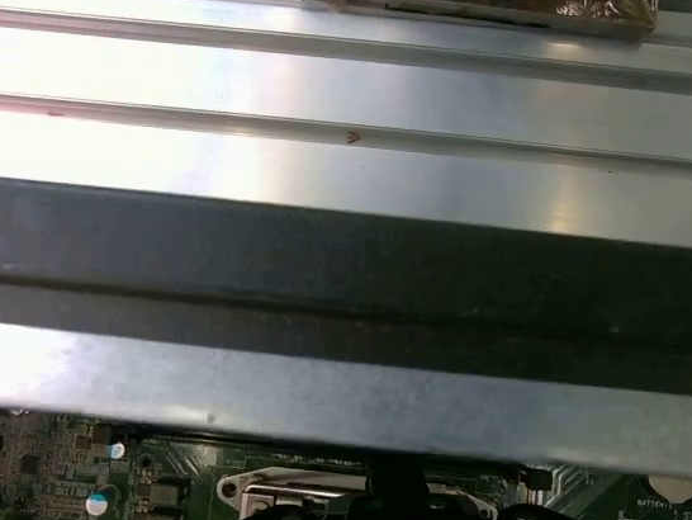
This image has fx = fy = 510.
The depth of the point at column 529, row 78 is 22.7 cm.
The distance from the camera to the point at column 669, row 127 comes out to 22.3 cm.
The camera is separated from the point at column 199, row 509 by 18.1 cm.
